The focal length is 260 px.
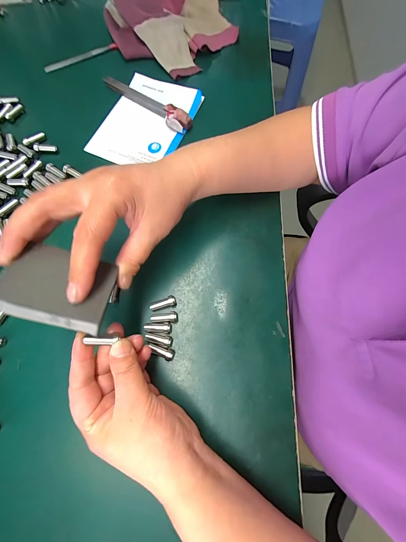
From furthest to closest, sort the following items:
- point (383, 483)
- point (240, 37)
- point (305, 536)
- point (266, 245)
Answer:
point (240, 37) → point (266, 245) → point (305, 536) → point (383, 483)

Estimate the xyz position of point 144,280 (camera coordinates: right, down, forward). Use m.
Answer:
(-0.067, 0.011, 0.290)

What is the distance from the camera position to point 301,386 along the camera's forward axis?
0.780ft

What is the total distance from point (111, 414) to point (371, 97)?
0.339 metres

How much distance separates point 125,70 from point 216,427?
0.465 meters

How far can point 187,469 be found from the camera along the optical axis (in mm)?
178

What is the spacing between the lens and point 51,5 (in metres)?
0.414

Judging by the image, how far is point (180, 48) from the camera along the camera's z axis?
0.358m

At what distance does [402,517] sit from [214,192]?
0.872ft

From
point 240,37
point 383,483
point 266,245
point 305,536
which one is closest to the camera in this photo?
point 383,483

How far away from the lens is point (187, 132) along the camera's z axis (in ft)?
1.102

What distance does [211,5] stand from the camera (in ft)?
1.269

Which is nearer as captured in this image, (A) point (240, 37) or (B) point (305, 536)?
(B) point (305, 536)

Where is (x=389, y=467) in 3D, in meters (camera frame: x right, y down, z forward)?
(0.118, 0.124, 0.161)

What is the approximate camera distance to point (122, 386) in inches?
7.38

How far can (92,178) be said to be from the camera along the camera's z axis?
0.183 meters

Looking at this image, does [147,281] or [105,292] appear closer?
[105,292]

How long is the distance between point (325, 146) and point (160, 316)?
0.784ft

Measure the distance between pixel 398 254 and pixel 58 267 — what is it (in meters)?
0.245

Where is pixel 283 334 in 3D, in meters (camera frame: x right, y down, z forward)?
(0.081, 0.065, 0.259)

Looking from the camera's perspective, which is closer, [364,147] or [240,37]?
[364,147]

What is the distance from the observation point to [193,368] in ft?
0.829

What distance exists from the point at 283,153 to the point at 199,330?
201 millimetres
